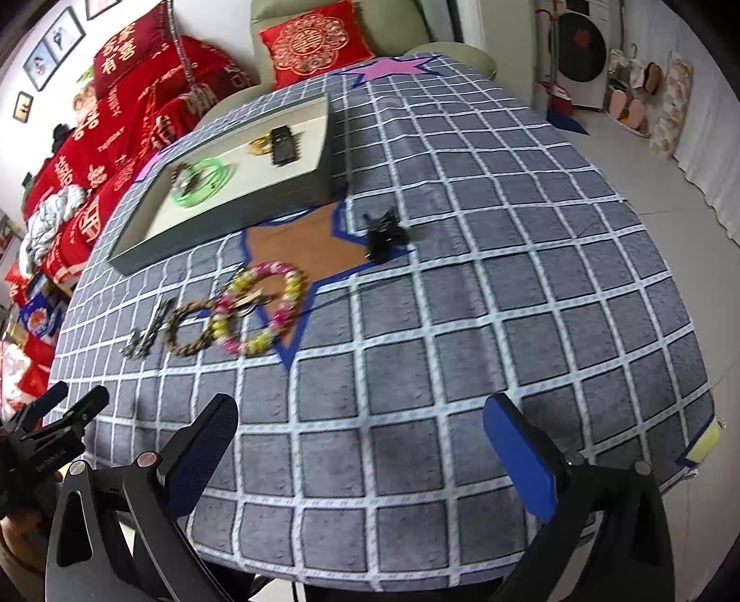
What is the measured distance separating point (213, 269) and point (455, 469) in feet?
0.759

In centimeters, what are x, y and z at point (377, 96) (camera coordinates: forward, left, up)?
(34.0, -1.4, 29.0)

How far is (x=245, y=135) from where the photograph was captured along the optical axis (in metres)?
0.342

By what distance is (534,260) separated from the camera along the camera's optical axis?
16.3 centimetres

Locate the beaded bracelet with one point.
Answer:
(261, 310)

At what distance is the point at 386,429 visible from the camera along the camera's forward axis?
135 millimetres

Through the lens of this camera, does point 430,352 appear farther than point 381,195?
No

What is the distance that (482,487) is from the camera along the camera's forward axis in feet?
0.360

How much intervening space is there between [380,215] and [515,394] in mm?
150

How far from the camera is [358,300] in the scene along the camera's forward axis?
0.175 m

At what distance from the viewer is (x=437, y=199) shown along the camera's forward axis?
20.5 cm

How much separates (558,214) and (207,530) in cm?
32.0

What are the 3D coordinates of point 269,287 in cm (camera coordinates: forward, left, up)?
(19.7, 7.1, 1.0)

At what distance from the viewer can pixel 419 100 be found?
309 mm

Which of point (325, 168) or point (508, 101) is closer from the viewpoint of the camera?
point (325, 168)

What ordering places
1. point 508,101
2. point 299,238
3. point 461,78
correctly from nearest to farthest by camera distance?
point 299,238, point 508,101, point 461,78

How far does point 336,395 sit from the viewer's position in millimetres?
149

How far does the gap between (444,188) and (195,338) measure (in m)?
0.222
